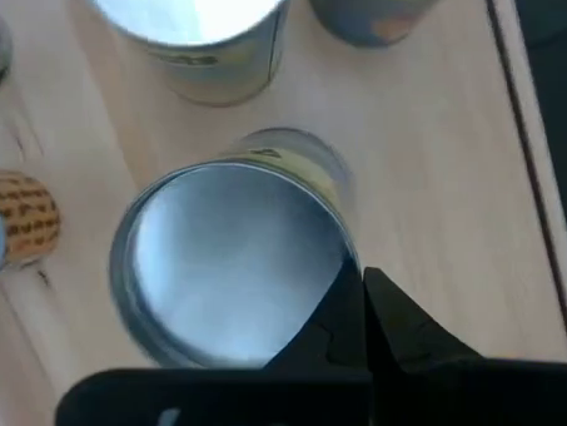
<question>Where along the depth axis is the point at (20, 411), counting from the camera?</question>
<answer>10.6 inches</answer>
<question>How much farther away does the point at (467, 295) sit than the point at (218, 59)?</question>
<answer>4.0 inches</answer>
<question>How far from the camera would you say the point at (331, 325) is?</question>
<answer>2.8 inches</answer>
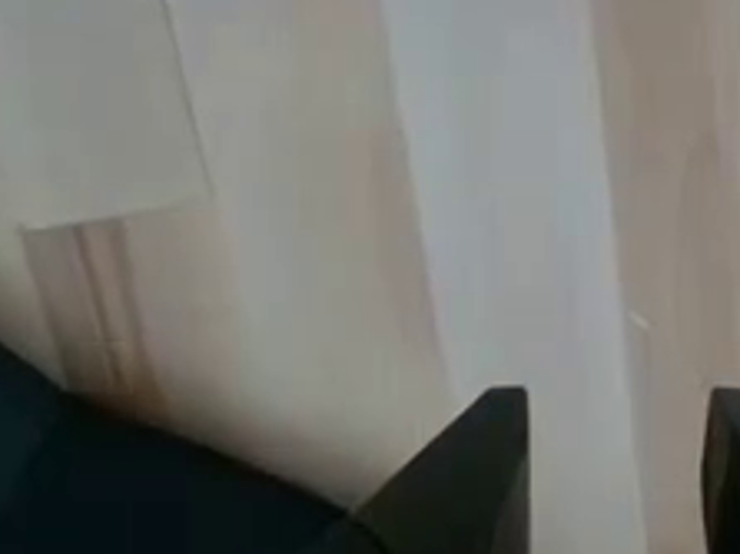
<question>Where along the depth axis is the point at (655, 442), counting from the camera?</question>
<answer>10.6 inches</answer>
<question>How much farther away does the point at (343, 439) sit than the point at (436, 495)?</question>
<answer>7.5 inches</answer>
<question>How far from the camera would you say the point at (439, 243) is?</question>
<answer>9.8 inches</answer>
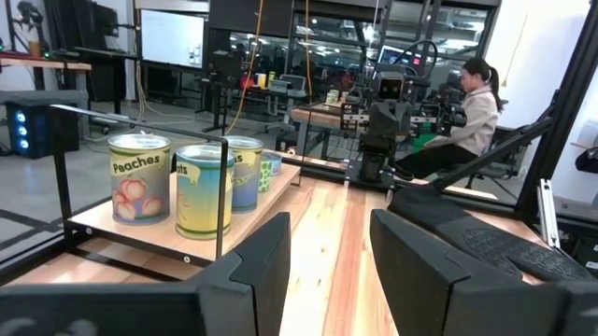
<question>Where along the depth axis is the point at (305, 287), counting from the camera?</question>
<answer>14.9 inches</answer>
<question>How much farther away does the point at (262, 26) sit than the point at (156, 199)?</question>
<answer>109.1 inches</answer>
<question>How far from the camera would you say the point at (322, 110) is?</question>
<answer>83.2 inches</answer>
